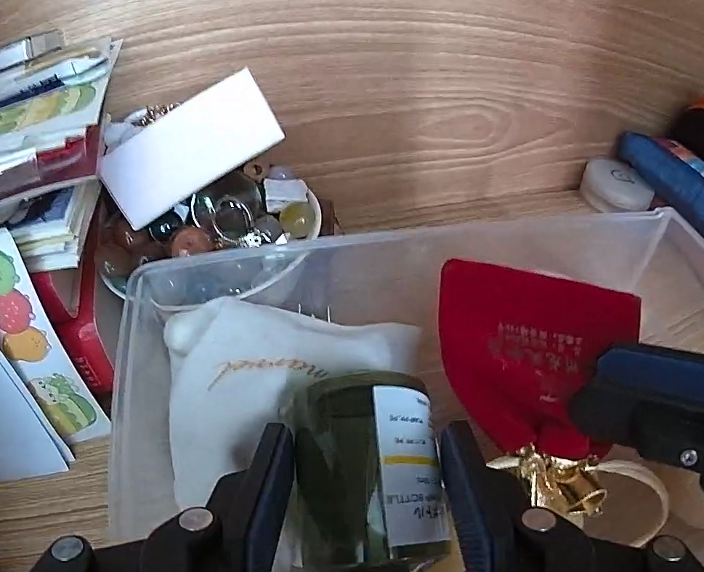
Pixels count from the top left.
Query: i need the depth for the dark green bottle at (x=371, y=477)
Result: approximately 10.0 centimetres
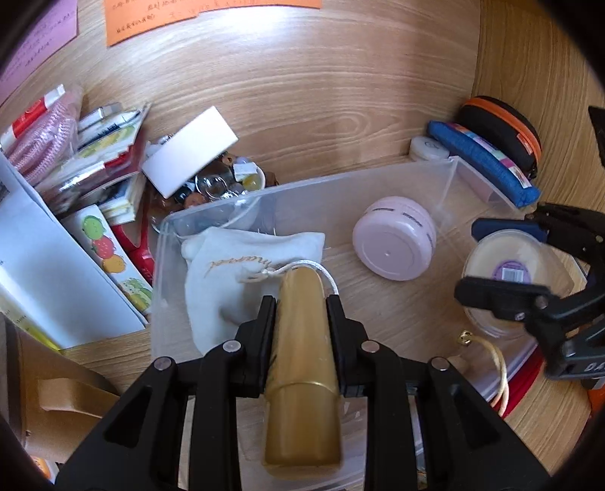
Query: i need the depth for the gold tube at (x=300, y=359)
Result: approximately 7.2 centimetres
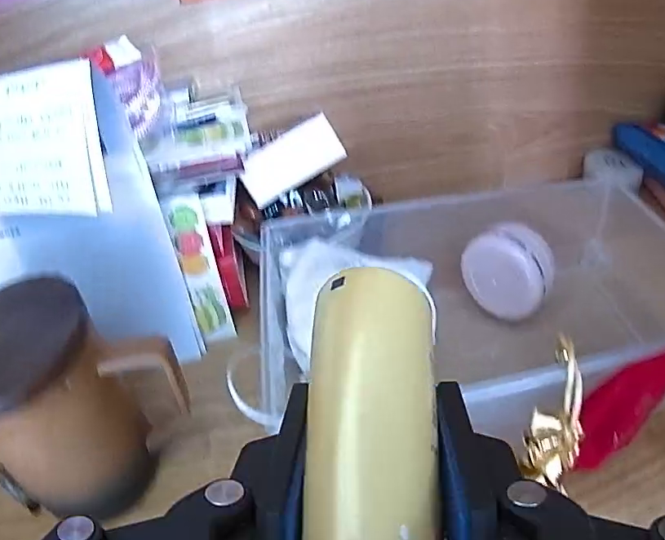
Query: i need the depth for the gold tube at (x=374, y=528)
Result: approximately 7.3 centimetres
